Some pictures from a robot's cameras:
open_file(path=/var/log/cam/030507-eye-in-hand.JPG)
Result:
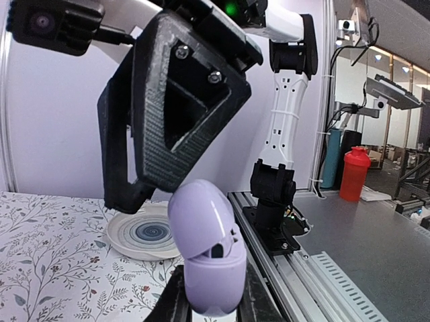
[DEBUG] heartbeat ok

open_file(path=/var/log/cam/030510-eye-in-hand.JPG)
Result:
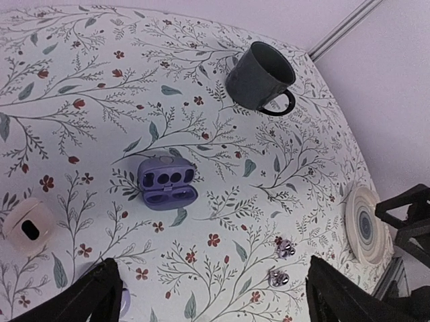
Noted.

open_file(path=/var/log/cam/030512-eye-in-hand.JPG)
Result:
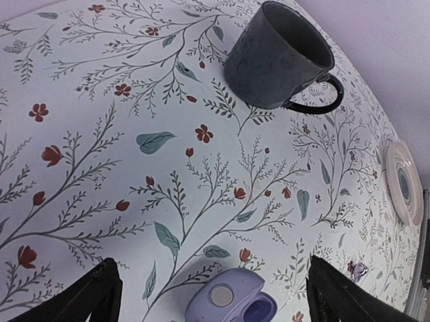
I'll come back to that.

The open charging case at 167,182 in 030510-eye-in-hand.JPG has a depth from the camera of 240 mm.
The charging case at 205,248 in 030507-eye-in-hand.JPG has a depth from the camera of 63 mm.
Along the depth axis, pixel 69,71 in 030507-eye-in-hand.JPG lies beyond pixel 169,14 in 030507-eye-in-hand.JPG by 437 mm.
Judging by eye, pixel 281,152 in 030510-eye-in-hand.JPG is 381 mm from the camera.
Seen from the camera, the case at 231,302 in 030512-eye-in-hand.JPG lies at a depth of 128 mm.
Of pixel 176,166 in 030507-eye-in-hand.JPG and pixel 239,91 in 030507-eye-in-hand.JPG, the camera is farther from pixel 239,91 in 030507-eye-in-hand.JPG.
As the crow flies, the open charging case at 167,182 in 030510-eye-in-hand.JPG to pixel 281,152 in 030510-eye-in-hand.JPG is 220 mm.
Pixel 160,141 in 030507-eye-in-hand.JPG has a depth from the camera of 80 mm.
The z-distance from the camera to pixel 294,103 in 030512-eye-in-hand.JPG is 239 mm.
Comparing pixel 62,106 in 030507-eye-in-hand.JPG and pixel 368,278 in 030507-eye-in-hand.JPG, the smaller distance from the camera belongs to pixel 368,278 in 030507-eye-in-hand.JPG.
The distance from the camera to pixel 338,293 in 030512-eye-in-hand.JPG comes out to 67 mm.
